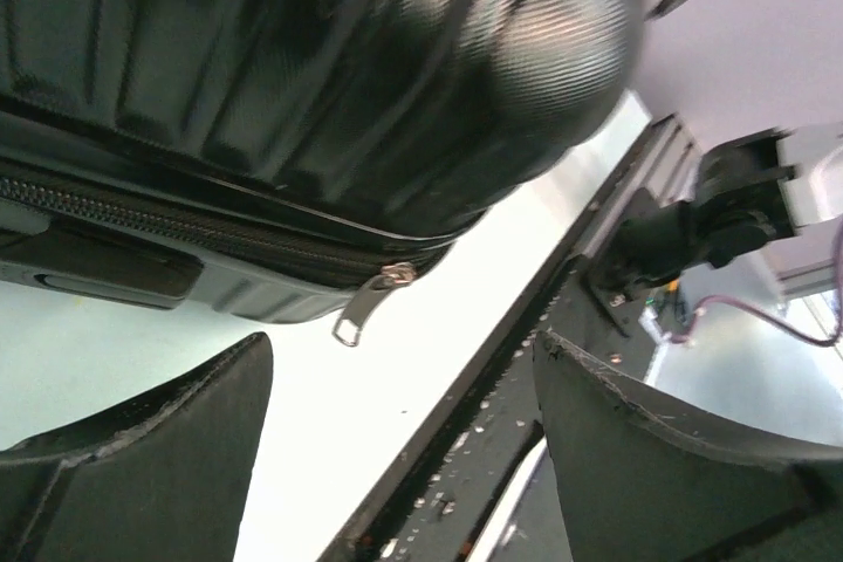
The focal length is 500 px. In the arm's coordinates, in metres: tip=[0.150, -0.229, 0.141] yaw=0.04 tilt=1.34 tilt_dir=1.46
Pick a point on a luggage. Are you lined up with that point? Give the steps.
Luggage: pixel (245, 157)
Spot straight below the gripper: (255, 408)
Gap right in the picture ~ -0.056 m
Gap up in the picture ~ 0.036 m
Picture right, in the arm's axes = (cos(yaw), sin(yaw)) = (cos(0.04), sin(0.04)) = (0.999, 0.040)
Picture up, in the arm's axes = (-sin(yaw), cos(yaw)) = (-0.040, 0.999)
Move = gap right * picture right + gap up * picture up = -0.056 * (0.999, 0.040) + 0.036 * (-0.040, 0.999) = (-0.057, 0.034) m
Target = tip + move = (0.150, -0.229) + (-0.057, 0.034) = (0.093, -0.195) m
Length of the move = sqrt((-0.057)**2 + 0.034**2) = 0.066 m
Lined up (within 0.02 m)? 0.066 >= 0.02, so no
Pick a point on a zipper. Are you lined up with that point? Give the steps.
Zipper: pixel (327, 264)
Spot straight below the gripper: (255, 408)
Gap right in the picture ~ -0.018 m (as if seen from straight overhead; perspective puts the point's pixel right of the landing spot)
Gap up in the picture ~ 0.030 m
Picture right, in the arm's axes = (cos(yaw), sin(yaw)) = (cos(0.04), sin(0.04)) = (0.999, 0.040)
Picture up, in the arm's axes = (-sin(yaw), cos(yaw)) = (-0.040, 0.999)
Move = gap right * picture right + gap up * picture up = -0.018 * (0.999, 0.040) + 0.030 * (-0.040, 0.999) = (-0.019, 0.029) m
Target = tip + move = (0.150, -0.229) + (-0.019, 0.029) = (0.131, -0.200) m
Length of the move = sqrt((-0.019)**2 + 0.029**2) = 0.035 m
Lined up (within 0.02 m)? 0.035 >= 0.02, so no
